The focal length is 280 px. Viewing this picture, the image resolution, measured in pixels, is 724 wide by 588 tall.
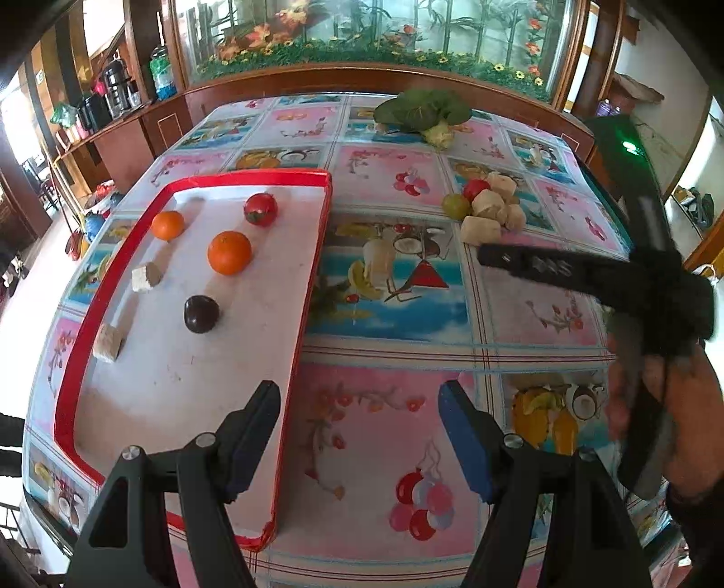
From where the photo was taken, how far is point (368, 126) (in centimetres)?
36.6

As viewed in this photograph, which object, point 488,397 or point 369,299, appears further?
point 369,299

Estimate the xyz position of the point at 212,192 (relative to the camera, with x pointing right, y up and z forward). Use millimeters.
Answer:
(-159, 130, 255)

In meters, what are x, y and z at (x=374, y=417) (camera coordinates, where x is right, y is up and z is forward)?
(0.010, -0.064, 0.160)

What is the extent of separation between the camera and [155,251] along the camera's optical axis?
0.220 m

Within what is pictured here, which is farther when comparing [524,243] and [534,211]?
[534,211]

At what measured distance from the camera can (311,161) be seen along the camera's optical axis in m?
0.303

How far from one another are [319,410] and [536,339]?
174mm

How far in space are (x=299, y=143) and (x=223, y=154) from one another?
0.114m

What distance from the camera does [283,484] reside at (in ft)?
0.446

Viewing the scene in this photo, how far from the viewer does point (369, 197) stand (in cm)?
26.5

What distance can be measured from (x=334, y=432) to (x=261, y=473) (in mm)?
52

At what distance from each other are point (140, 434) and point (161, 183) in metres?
0.325

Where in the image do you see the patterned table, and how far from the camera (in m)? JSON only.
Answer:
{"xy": [385, 407], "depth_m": 0.164}

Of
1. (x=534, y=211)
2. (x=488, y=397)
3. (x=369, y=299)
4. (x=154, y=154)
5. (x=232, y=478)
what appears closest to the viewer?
(x=232, y=478)

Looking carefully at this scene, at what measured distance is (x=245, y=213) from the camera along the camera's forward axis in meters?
0.215

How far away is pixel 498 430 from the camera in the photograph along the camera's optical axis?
0.253 feet

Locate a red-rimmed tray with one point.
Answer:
(312,253)

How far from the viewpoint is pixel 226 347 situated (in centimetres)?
17.6
